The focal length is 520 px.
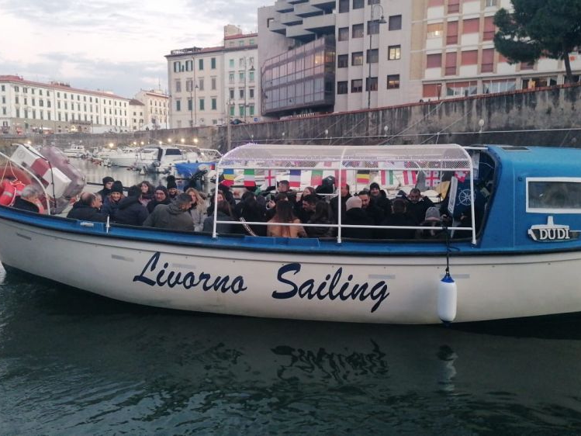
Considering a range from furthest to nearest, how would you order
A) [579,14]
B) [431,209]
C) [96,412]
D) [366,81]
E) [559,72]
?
[366,81] → [559,72] → [579,14] → [431,209] → [96,412]

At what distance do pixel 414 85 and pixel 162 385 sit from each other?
43.7 metres

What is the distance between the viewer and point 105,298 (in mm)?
8482

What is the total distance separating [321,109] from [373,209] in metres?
49.2

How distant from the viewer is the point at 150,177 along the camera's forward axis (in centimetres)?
4057

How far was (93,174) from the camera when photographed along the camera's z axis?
141 ft

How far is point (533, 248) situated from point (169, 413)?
5.02m

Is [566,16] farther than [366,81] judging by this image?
No

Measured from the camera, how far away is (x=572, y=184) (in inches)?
276

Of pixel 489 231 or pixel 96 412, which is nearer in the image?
pixel 96 412

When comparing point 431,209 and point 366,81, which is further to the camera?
point 366,81

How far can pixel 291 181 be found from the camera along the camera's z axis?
39.4 ft

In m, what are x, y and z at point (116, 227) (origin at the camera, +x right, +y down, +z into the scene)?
(-2.64, 0.15, 7.95)

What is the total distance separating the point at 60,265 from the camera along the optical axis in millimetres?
8596

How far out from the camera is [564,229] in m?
6.93

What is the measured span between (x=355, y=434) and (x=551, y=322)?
3.87 m

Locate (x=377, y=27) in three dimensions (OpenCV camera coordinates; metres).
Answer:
(7.97, -17.47, 47.76)

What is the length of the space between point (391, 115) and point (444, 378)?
27.1 m

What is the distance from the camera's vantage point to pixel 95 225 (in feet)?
26.3

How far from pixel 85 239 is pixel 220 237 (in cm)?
219

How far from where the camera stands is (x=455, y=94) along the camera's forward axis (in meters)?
43.1

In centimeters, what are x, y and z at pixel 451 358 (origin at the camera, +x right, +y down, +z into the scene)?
(214, 187, 695)

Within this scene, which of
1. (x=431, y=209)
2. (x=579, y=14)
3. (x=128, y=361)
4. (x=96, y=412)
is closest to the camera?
(x=96, y=412)
